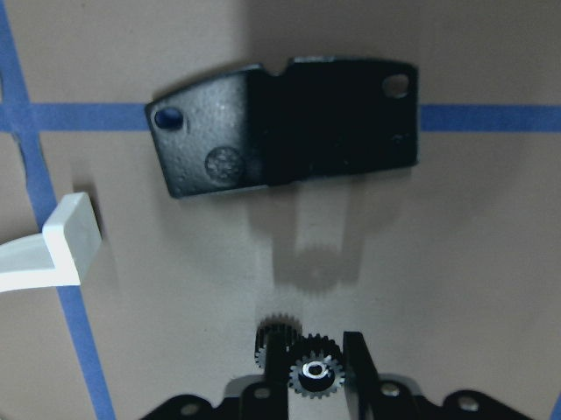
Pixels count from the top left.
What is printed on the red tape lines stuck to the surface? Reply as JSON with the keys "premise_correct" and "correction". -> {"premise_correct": false, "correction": "The tape lines are blue, not red, and no printing is visible on them."}
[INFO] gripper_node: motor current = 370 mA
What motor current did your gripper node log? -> The logged motor current was 370 mA.
Is the spot at pixel (487, 386) nearer the camera than the flat black block located at (280, 122), or is it the reverse? -> flat black block located at (280, 122)
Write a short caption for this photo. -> A robot gripper works above a surface marked with tape, with a flat black part and a white plastic piece nearby.
Which one is closer to the lens, the spot at pixel (400, 108) or the small black bearing gear located at (314, 372), in this image? -> spot at pixel (400, 108)
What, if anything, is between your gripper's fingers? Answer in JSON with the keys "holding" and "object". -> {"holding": true, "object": "a small toothed, gear-like part with a shiny centre"}
